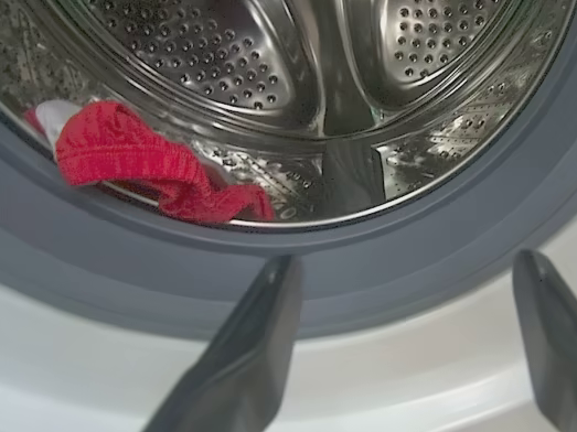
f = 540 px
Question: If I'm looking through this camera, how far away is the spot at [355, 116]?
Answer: Looks like 58.6 centimeters.

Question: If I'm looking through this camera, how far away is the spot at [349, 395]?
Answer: Looks like 28.5 centimeters.

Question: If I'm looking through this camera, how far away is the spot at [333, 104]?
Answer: Looks like 58.2 centimeters.

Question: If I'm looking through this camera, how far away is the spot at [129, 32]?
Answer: Looks like 54.4 centimeters.

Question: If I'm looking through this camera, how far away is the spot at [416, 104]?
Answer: Looks like 57.3 centimeters.

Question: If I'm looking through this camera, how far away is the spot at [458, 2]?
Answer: Looks like 51.9 centimeters.

